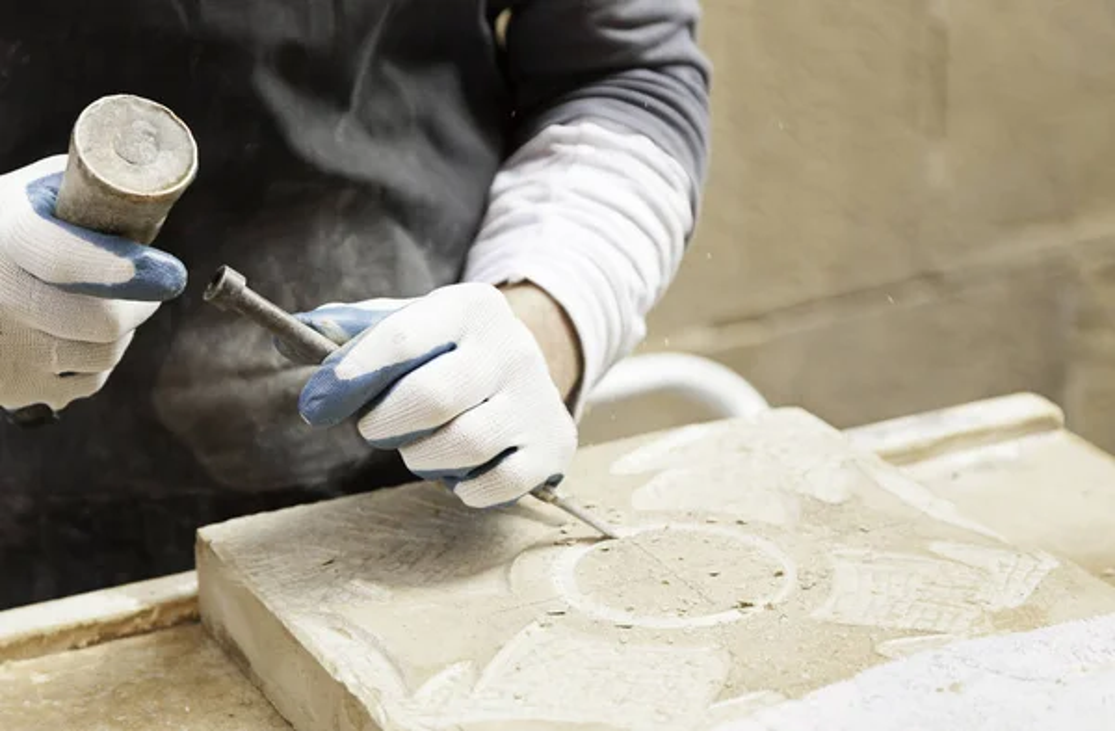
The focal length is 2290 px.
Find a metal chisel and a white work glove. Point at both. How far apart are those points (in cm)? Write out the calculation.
Metal chisel: at (324, 348), depth ≈ 98.5 cm
White work glove: at (446, 391), depth ≈ 98.5 cm
Offset in the image plane ≈ 5.6 cm
Depth offset = 98.5 - 98.5 = 0.0 cm
Total distance = √(offset in the image plane² + depth offset²) = √(5.6² + 0.0²) = 5.6 cm
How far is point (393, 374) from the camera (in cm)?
98.0
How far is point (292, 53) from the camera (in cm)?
110.3
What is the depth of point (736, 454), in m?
1.123
